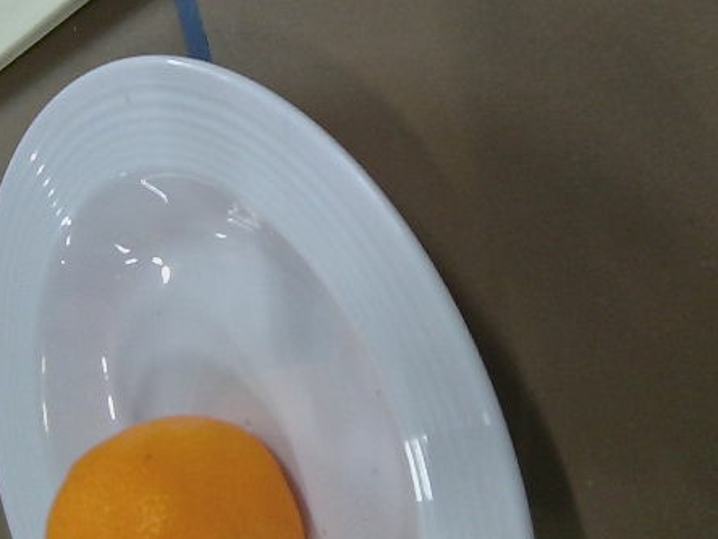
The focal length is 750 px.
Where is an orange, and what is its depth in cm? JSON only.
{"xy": [177, 491], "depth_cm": 19.0}
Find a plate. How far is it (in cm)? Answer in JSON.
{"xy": [194, 256], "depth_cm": 23.0}
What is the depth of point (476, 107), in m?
0.17
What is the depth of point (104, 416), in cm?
26.0
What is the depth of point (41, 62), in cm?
29.7
